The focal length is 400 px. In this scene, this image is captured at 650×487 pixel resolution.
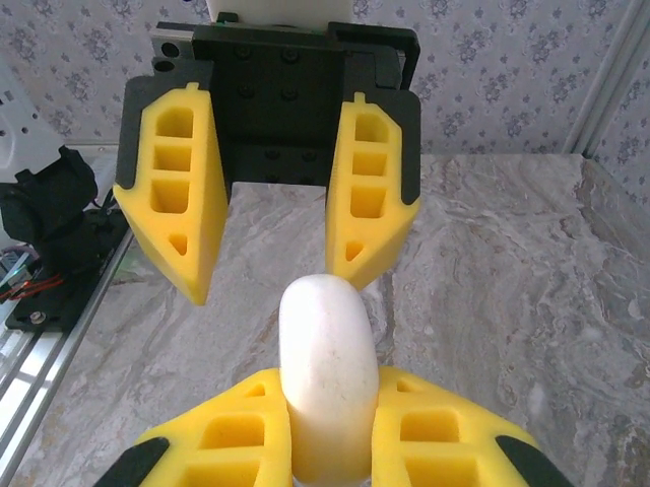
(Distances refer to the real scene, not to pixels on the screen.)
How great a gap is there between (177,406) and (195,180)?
12.26 inches

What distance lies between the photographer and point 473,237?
1.727ft

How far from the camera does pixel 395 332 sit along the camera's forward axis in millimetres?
417

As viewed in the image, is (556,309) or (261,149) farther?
(556,309)

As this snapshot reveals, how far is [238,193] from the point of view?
601mm

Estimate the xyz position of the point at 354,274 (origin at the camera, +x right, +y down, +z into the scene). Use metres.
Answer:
(0.008, 0.009, 0.115)

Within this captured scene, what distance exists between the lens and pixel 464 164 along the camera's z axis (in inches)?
25.90

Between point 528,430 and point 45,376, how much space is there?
45.3cm

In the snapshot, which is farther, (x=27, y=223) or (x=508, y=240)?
(x=508, y=240)

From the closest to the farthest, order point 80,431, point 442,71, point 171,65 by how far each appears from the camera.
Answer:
point 171,65, point 80,431, point 442,71

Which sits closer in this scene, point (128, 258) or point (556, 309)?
point (556, 309)

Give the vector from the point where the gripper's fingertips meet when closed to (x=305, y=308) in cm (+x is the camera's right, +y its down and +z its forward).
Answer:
(-0.6, -2.2, -0.9)

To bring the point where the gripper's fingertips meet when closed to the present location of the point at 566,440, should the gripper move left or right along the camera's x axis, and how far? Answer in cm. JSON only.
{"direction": "right", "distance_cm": 20.4}

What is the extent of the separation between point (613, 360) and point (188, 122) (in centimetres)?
45.3

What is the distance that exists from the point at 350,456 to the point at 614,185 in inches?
28.19

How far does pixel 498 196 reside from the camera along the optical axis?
1.947ft

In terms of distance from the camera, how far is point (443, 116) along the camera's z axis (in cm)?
69.3

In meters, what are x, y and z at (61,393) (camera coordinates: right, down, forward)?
(-0.249, 0.140, 0.368)

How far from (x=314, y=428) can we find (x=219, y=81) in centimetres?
12.3

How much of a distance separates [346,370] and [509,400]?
1.156 feet

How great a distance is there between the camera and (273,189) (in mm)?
608

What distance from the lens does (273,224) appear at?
547 mm

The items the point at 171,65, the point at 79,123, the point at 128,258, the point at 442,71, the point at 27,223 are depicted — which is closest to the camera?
the point at 171,65

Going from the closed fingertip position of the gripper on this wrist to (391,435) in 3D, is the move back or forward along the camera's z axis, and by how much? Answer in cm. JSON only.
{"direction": "back", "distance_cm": 2.9}

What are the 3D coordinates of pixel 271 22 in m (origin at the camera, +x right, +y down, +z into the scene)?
(-0.020, -0.080, 0.143)

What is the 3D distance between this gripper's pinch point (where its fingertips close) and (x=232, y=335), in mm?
343

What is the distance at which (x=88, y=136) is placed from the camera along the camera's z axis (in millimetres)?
716
